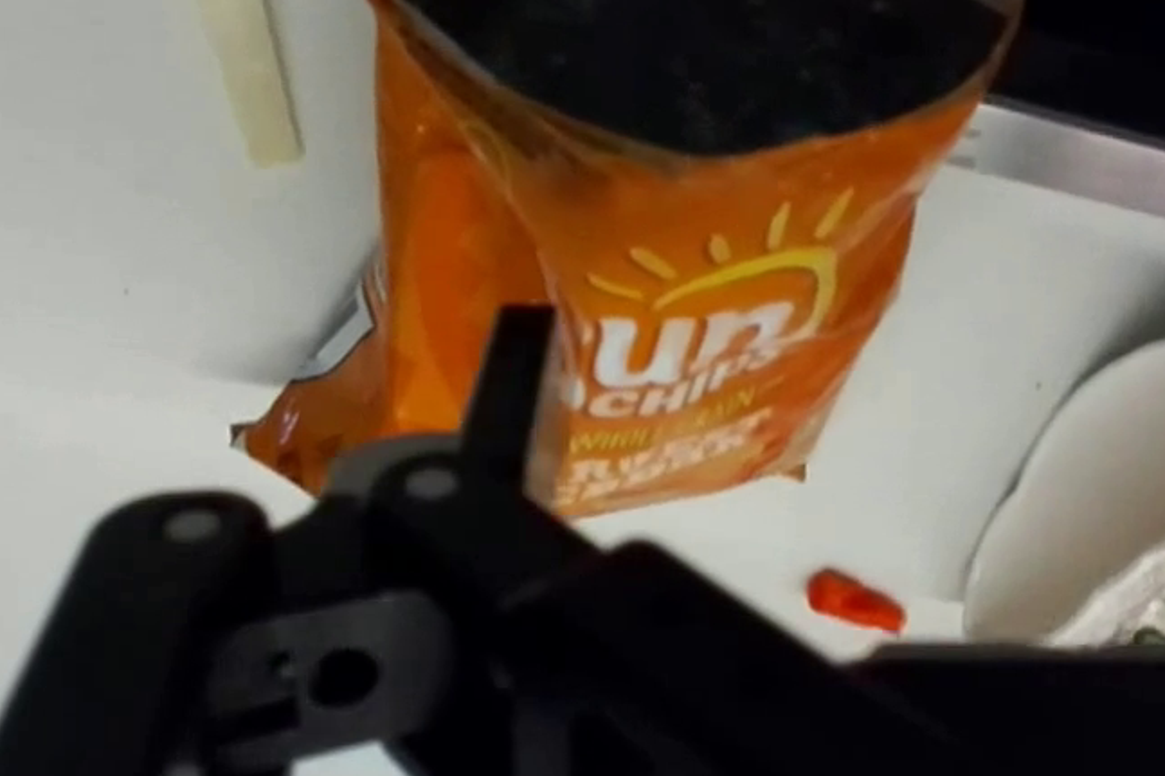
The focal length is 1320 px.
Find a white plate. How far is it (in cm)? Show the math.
Pixel: (1144, 452)
Edge pixels: (1053, 416), (1146, 551)
Size in the image = √((1146 - 1053)² + (551 - 416)²) = 164 px
Actual size ≈ 4.1 cm
Distance from the camera = focal length · actual size / size in the image = 1320 · 4.1 / 164 = 33.0 cm
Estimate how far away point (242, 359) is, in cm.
29.7
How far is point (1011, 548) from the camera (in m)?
0.350
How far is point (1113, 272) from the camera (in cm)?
32.6
